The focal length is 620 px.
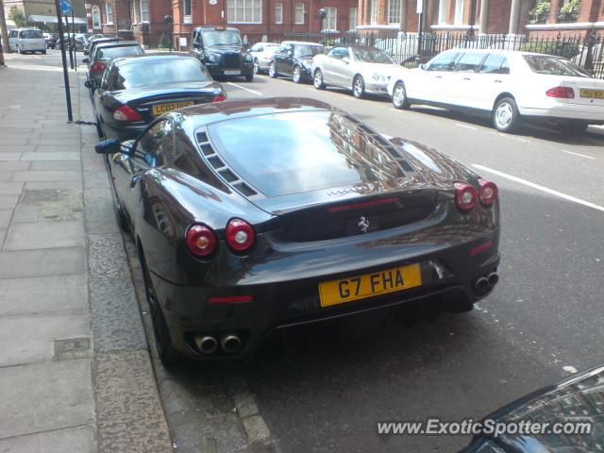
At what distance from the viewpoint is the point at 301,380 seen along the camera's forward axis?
11.4 feet

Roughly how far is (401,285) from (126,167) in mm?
2956

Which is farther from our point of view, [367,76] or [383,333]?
[367,76]

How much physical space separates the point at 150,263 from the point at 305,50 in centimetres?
2207

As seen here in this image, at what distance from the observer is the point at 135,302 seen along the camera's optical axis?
14.6 ft

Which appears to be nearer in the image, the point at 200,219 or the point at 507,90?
the point at 200,219

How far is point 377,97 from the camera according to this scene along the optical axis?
19469 millimetres

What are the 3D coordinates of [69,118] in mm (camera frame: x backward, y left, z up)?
(-13234, 4944, 2297)

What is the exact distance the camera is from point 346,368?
11.7ft

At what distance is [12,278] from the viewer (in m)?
4.82

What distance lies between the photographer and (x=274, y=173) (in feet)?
11.6

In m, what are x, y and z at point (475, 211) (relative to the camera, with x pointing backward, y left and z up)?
(-3.57, -0.99, 0.08)

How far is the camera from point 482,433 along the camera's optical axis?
1.88 m

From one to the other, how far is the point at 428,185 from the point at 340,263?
31.0 inches

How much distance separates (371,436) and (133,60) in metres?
8.37

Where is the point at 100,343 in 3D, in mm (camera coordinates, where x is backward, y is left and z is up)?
(-3840, 1242, -719)

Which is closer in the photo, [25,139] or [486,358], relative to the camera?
[486,358]

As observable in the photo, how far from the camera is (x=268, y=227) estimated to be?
3.08 m

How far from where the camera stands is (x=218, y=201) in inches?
129

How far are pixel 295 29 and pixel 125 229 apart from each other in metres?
52.8

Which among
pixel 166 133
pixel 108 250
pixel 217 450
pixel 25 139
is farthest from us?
pixel 25 139

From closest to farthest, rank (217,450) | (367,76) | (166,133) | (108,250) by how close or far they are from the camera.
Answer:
(217,450) < (166,133) < (108,250) < (367,76)

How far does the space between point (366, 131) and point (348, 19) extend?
56.7 meters
